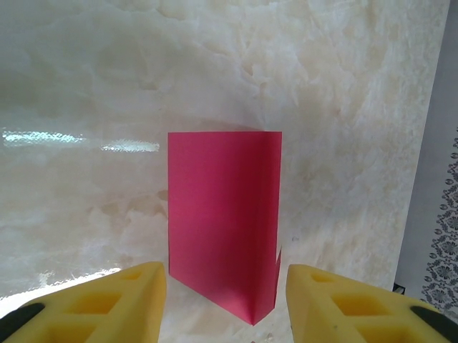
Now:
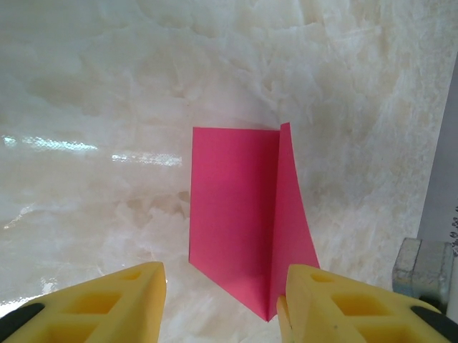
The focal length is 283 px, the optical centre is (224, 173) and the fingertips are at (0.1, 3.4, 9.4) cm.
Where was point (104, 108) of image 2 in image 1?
[63, 108]
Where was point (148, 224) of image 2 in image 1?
[127, 228]
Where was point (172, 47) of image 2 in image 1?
[137, 33]
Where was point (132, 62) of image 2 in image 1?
[92, 53]
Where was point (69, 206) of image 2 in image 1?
[33, 219]
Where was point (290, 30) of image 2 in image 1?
[270, 6]
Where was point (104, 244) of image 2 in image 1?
[79, 254]
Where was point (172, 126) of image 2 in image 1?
[144, 121]
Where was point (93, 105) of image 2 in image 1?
[49, 104]
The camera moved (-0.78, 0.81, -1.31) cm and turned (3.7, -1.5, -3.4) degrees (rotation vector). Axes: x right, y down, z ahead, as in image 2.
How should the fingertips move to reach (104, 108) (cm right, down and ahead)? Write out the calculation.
Same point in image 1: (63, 108)
Lens distortion: small
Without the rotation = (63, 108) rotated by (-3.7, 1.5, 3.4) degrees = (78, 119)
Disparity in x = 78 - 104 = -26 px
Pixels from centre = 78 - 224 = -146 px
Depth = (focal length * move right - pixels from centre * move ahead) / disparity = (283 * (-0.78) - (-146) * (-1.31)) / (-26) = (-220.74 - 191.26) / (-26) = -412 / (-26) = 15.8 cm
Right of the camera = (x - centre x) * depth / focal length = (104 - 224) * 15.8 / 283 = -6.7 cm
Down from the camera = (y - centre y) * depth / focal length = (108 - 173) * 15.8 / 283 = -3.6 cm
Offset = (right, down, depth) - fingertips = (-6.7, -3.6, 15.8) - (0.1, 3.4, 9.4) = (-6.8, -7.0, 6.4) cm
Between the fingers? no
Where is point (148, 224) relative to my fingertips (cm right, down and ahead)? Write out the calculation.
Same point in image 1: (127, 228)
Lens distortion: small
Without the rotation = (127, 228) rotated by (-3.7, 1.5, 3.4) degrees = (130, 241)
Disparity in x = 130 - 148 = -18 px
Pixels from centre = 130 - 224 = -94 px
Depth = (focal length * move right - pixels from centre * move ahead) / disparity = (283 * (-0.78) - (-94) * (-1.31)) / (-18) = (-220.74 - 123.14) / (-18) = -343.88 / (-18) = 19.1 cm
Right of the camera = (x - centre x) * depth / focal length = (148 - 224) * 19.1 / 283 = -5.1 cm
Down from the camera = (y - centre y) * depth / focal length = (224 - 173) * 19.1 / 283 = 3.4 cm
Offset = (right, down, depth) - fingertips = (-5.1, 3.4, 19.1) - (0.1, 3.4, 9.4) = (-5.2, 0.0, 9.7) cm
Between the fingers? no
